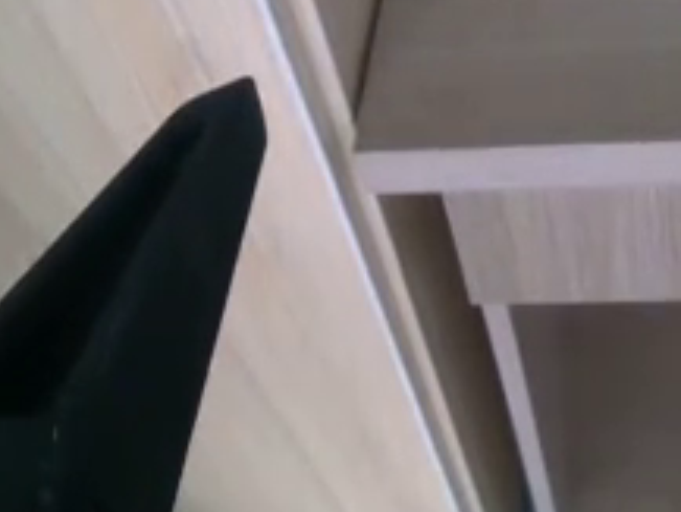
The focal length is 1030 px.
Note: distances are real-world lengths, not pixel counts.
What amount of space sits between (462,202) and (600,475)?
1.644 feet

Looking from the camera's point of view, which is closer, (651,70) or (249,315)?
(651,70)

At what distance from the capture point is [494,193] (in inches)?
18.51

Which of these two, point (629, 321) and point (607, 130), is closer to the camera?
point (607, 130)

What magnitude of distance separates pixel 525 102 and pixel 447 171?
47 mm

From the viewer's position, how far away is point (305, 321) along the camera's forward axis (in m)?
0.55

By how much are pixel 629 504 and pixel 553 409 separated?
0.14m

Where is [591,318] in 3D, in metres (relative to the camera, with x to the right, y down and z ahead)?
(0.246, 0.063, 0.973)

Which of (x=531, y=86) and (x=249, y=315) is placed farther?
(x=249, y=315)

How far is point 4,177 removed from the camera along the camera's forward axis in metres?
0.47

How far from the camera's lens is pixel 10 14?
0.40 meters

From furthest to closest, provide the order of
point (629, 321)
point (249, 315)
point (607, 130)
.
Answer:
point (629, 321)
point (249, 315)
point (607, 130)

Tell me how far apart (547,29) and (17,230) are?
26.2 cm

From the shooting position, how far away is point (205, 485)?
2.386ft

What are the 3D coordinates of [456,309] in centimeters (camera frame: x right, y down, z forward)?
(7.5, 3.4, 64.1)

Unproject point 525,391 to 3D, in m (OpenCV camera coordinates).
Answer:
(0.119, 0.086, 0.645)

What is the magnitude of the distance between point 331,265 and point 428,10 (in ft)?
0.44

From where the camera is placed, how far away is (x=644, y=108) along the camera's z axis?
418mm

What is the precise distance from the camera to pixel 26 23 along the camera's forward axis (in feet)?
1.31

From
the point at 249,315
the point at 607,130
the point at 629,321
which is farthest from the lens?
the point at 629,321

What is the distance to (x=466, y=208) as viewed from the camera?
1.587 feet

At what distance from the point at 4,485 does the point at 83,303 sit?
23mm

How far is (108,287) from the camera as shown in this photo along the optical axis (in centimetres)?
10.2
